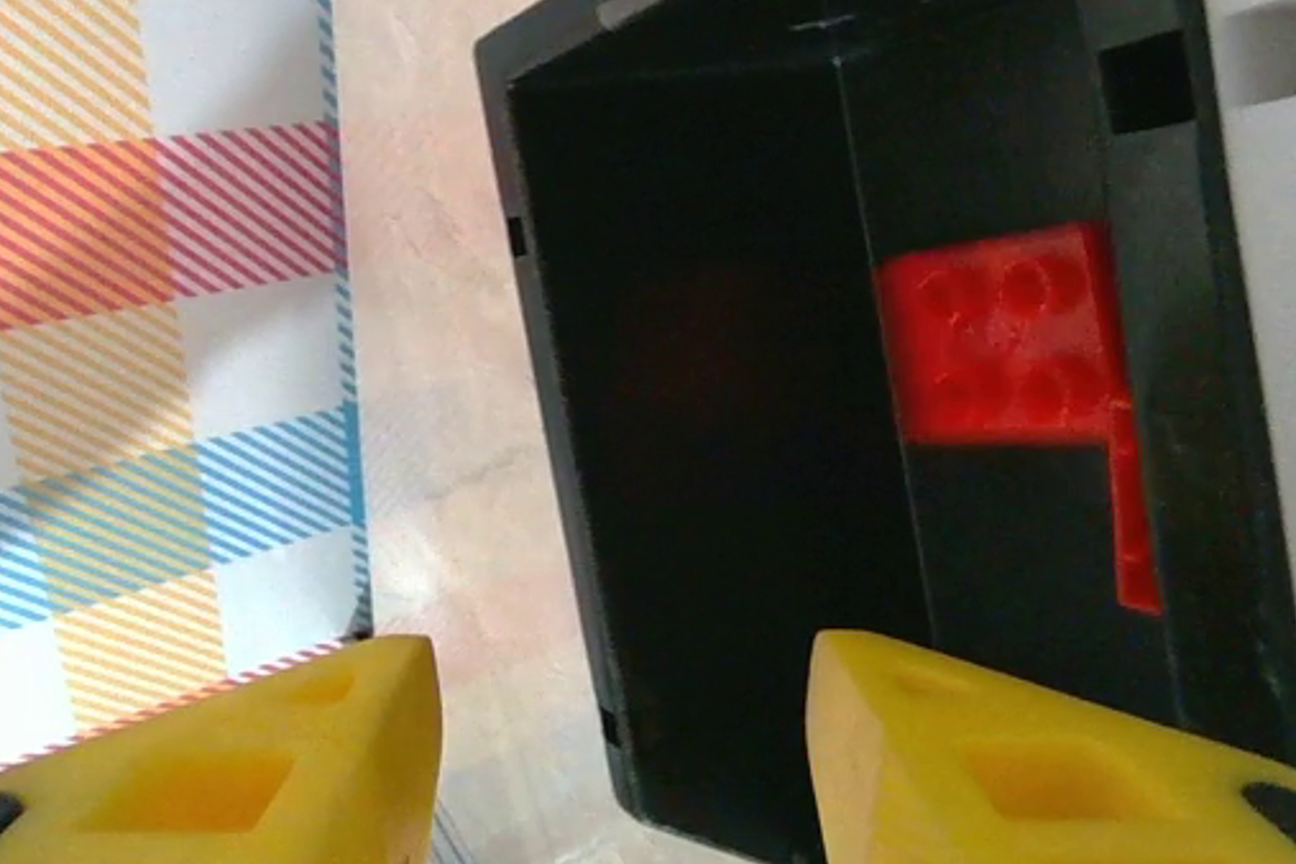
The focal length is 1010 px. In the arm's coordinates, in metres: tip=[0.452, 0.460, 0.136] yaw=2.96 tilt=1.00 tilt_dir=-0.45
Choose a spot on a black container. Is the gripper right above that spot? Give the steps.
Black container: pixel (681, 354)
Going straight down, the gripper lands at: (1230, 430)
Error right in the image ≈ -0.073 m
Error up in the image ≈ 0.004 m
Image right, in the arm's axes = (cos(yaw), sin(yaw)) = (cos(2.96), sin(2.96)) = (-0.984, 0.181)
Image up, in the arm's axes = (-sin(yaw), cos(yaw)) = (-0.181, -0.984)
Move = error right × image right + error up × image up = -0.073 × (-0.984, 0.181) + 0.004 × (-0.181, -0.984) = (0.071, -0.017) m
Goal = tip + move = (0.452, 0.460) + (0.071, -0.017) = (0.523, 0.443) m
Distance to move = √(0.071² + (-0.017)²) = 0.073 m
Lined up (within 0.02 m)? 0.073 ≥ 0.02, so no
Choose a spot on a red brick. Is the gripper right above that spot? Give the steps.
Red brick: pixel (1000, 341)
Going straight down, the gripper lands at: (1230, 430)
Error right in the image ≈ -0.026 m
Error up in the image ≈ 0.011 m
Image right, in the arm's axes = (cos(yaw), sin(yaw)) = (cos(2.96), sin(2.96)) = (-0.984, 0.181)
Image up, in the arm's axes = (-sin(yaw), cos(yaw)) = (-0.181, -0.984)
Move = error right × image right + error up × image up = -0.026 × (-0.984, 0.181) + 0.011 × (-0.181, -0.984) = (0.024, -0.016) m
Goal = tip + move = (0.452, 0.460) + (0.024, -0.016) = (0.476, 0.444) m
Distance to move = √(0.024² + (-0.016)²) = 0.029 m
Lined up (within 0.02 m)? 0.029 ≥ 0.02, so no
